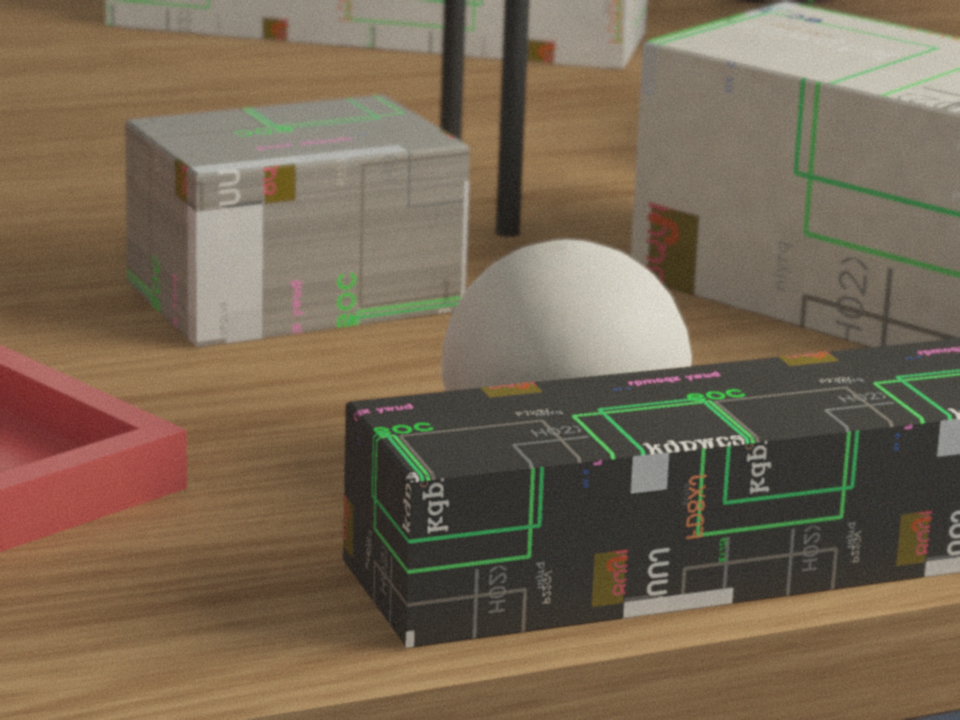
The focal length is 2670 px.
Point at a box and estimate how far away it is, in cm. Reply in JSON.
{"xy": [295, 218], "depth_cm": 68.8}
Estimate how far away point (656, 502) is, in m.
0.54
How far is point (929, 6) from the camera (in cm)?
107.7
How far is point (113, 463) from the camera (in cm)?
58.8
